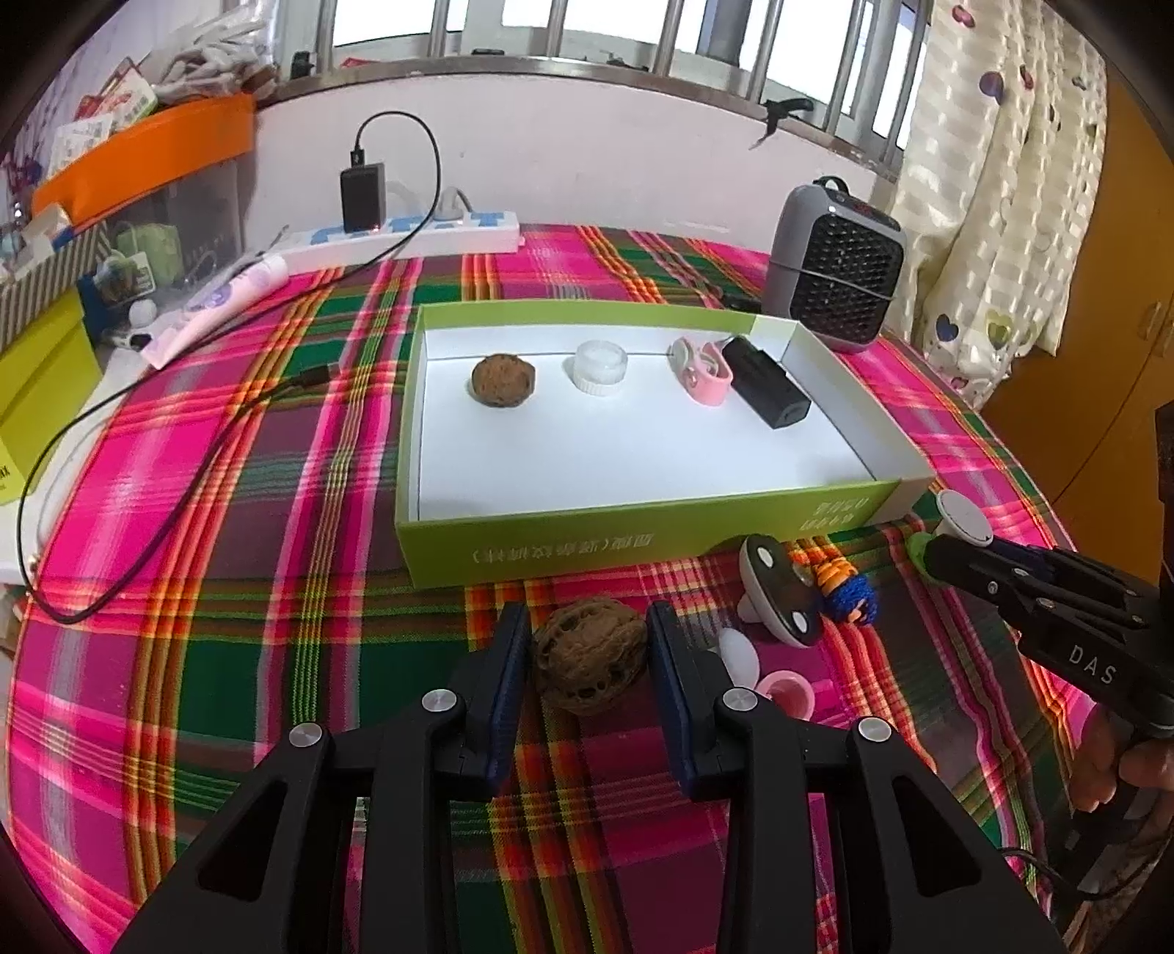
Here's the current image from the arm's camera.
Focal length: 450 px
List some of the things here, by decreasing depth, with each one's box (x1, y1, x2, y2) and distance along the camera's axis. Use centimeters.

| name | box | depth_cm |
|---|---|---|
| white power strip | [271, 212, 522, 274] | 35.2 |
| black power adapter | [340, 148, 386, 233] | 29.9 |
| gray portable heater | [762, 176, 905, 351] | 26.6 |
| black power adapter | [723, 335, 811, 429] | 23.7 |
| green white box | [395, 300, 935, 589] | 18.8 |
| orange blue braided toy | [813, 557, 878, 625] | 15.0 |
| pink plastic cup | [756, 670, 815, 721] | 12.4 |

